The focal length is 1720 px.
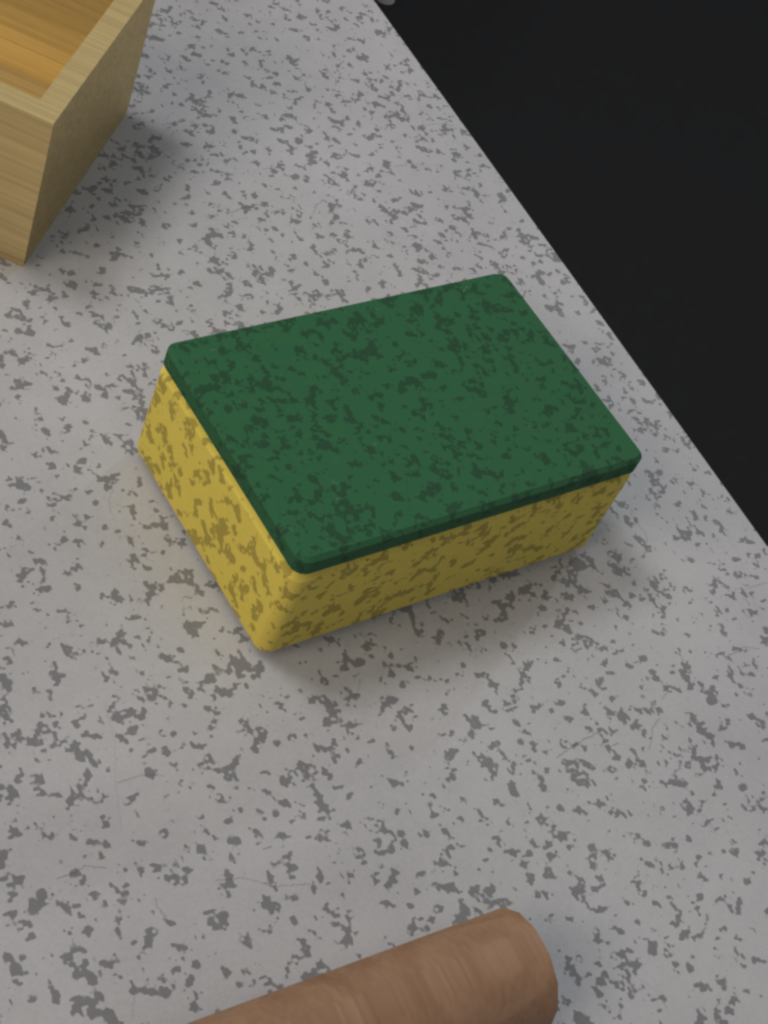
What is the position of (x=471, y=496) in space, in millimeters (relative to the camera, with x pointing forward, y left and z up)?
(387, -20, 3)

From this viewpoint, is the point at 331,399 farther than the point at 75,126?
No

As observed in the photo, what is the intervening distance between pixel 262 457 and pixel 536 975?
0.123 m

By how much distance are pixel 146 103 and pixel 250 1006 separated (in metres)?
0.279

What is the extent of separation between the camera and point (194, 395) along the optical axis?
38.1cm

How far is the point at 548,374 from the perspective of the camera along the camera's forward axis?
420 mm

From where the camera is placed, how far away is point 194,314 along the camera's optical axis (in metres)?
0.448

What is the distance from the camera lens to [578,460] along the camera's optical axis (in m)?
0.405

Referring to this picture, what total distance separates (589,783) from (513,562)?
0.059 metres

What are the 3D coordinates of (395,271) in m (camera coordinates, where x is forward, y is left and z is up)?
(0.483, -0.003, 0.067)

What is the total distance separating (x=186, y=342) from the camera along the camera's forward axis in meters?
0.389

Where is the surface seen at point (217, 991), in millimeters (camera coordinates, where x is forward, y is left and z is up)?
(335, 32, -93)

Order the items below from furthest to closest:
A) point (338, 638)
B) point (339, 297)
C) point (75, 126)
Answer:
1. point (339, 297)
2. point (75, 126)
3. point (338, 638)

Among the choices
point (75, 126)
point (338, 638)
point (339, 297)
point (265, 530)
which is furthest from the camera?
point (339, 297)

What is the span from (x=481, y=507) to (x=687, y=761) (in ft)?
0.264

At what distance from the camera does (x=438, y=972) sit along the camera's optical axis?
12.73 inches

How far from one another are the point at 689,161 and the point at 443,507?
1.830 metres

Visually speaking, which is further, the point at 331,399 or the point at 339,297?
the point at 339,297

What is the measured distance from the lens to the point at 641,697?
415 millimetres

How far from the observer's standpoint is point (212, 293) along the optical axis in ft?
1.492

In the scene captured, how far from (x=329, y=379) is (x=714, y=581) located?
0.121 meters

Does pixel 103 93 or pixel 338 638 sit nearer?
pixel 338 638

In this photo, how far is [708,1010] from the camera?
0.366m
